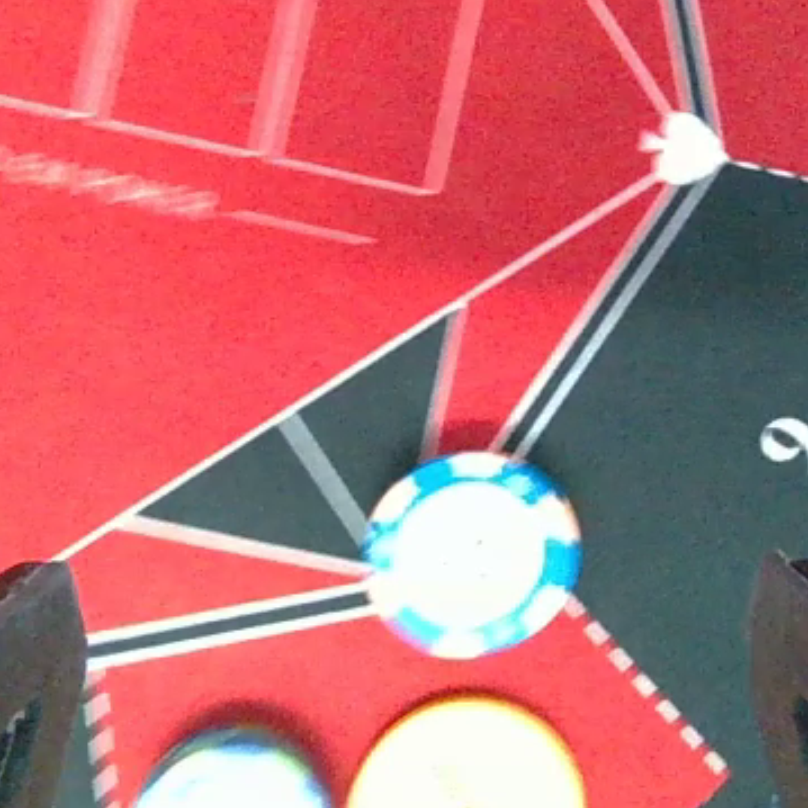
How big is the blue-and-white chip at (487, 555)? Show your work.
Actual size ≈ 4.4 cm
Edges: (365, 555), (579, 555)
Size in the image = 579 − 365 = 214 px
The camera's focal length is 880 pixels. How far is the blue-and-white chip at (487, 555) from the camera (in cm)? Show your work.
Depth = focal length × actual size / size in the image = 880 × 4.4 / 214 = 18.1 cm
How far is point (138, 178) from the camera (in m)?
0.185
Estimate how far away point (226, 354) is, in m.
0.185
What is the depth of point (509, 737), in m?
0.183
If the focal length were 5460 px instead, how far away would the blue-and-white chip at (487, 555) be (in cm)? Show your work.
Depth = focal length × actual size / size in the image = 5460 × 4.4 / 214 = 112.3 cm
